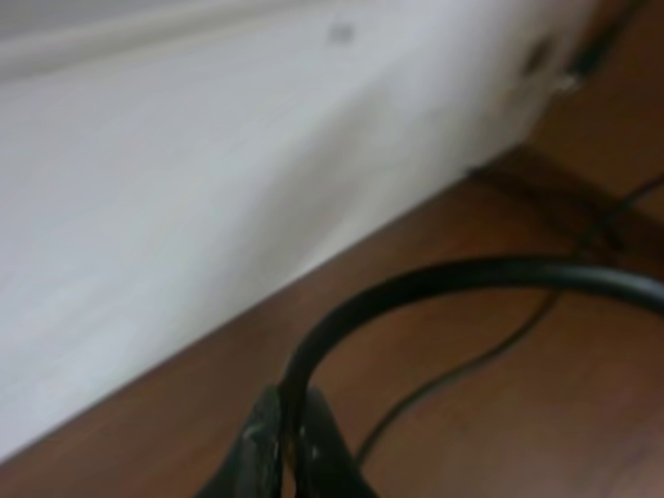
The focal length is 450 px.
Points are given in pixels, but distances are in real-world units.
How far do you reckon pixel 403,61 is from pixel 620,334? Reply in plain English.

The actual distance between pixel 403,61 and pixel 620,334 is close to 472mm.

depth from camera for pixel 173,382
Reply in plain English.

The picture puts pixel 173,382 at a depth of 504mm.

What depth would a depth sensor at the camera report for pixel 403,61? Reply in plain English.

Looking through the camera, pixel 403,61 is about 476mm away.

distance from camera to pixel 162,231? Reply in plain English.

From the lens, pixel 162,231 is about 384mm away.

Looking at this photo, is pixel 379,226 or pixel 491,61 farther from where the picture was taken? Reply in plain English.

Comparing pixel 491,61 and pixel 379,226, the more distant object is pixel 379,226.

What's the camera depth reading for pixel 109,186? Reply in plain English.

Pixel 109,186 is at a depth of 316mm.

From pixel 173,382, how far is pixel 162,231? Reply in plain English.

Pixel 173,382 and pixel 162,231 are 210mm apart.

